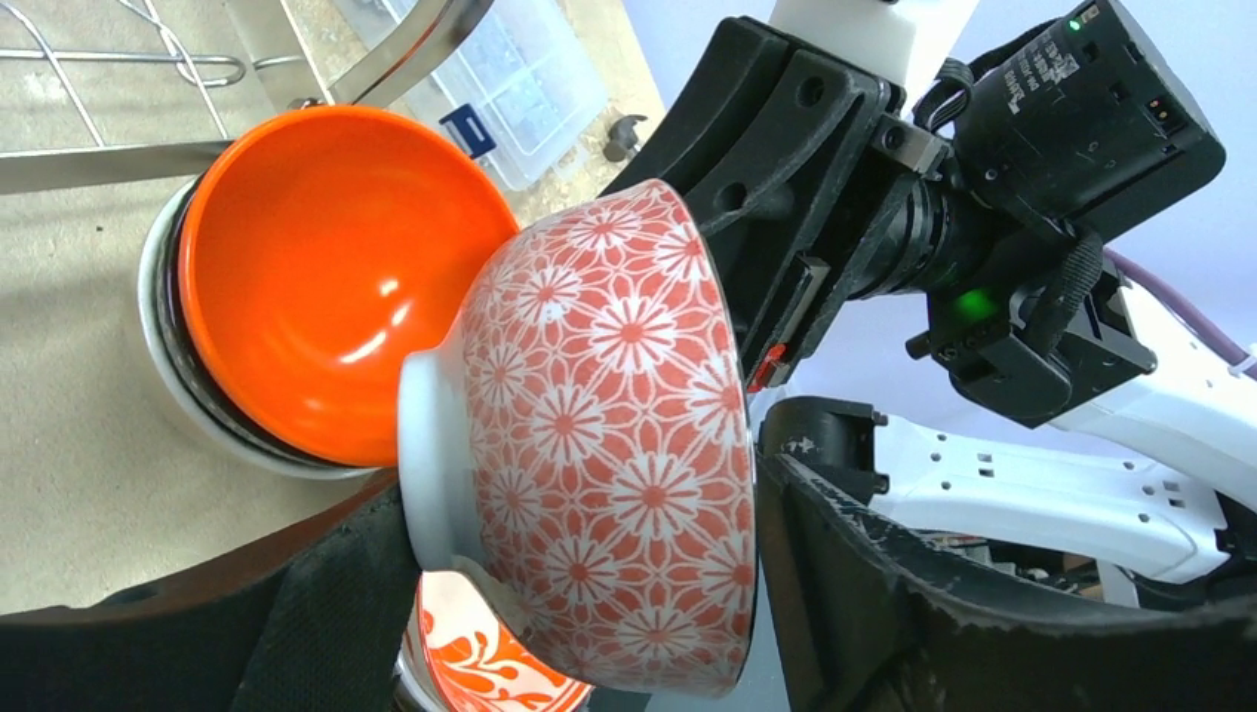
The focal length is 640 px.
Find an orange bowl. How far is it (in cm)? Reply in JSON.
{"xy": [347, 226], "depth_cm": 22.0}
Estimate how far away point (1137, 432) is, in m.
0.290
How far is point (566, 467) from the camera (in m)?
0.105
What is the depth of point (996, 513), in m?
0.380
